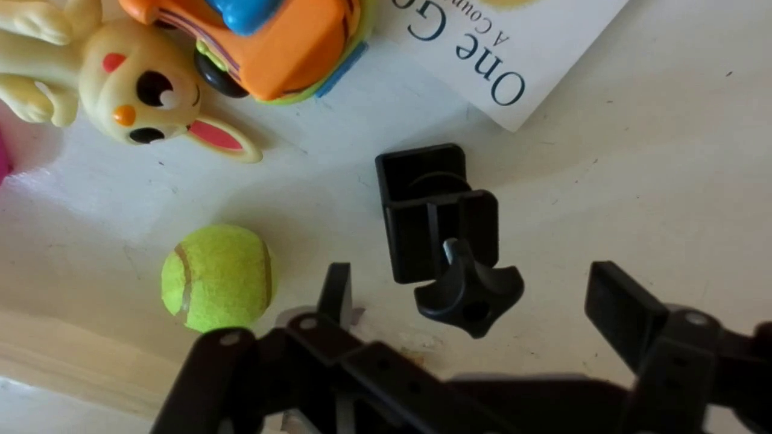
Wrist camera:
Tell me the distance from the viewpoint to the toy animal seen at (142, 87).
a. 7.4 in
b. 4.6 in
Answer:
a
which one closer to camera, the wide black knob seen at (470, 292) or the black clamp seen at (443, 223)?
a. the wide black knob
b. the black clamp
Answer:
a
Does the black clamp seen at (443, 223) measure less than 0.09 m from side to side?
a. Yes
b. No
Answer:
a
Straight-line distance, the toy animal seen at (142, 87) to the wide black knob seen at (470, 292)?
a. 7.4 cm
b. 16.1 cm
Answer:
b
